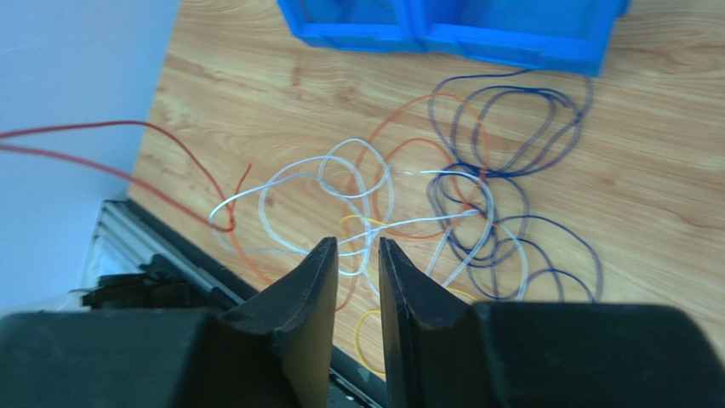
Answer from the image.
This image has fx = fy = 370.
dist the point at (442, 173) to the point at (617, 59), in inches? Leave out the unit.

6.7

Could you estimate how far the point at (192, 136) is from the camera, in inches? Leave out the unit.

22.9

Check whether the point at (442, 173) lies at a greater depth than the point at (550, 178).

Yes.

